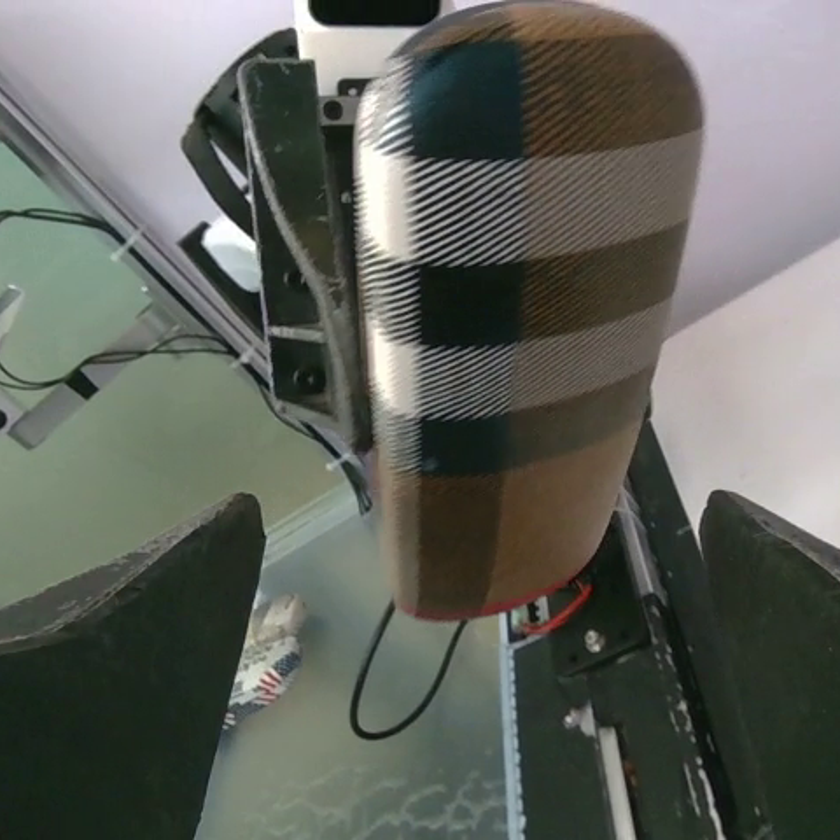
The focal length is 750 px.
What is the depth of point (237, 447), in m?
1.121
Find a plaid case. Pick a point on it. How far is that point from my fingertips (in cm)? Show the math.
Where the fingertips would meet: at (482, 507), depth ≈ 14.9 cm
Plaid case: at (529, 121), depth ≈ 11.0 cm
Forward = object depth − fingertip depth = 11.0 − 14.9 = -3.9 cm
Right of the fingertips ≈ 0.7 cm
Down from the fingertips ≈ -6.1 cm
Total distance = √(forward² + right² + down²) = √((-3.9)² + 0.7² + (-6.1)²) = 7.3 cm
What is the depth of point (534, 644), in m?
0.552
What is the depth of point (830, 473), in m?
0.512
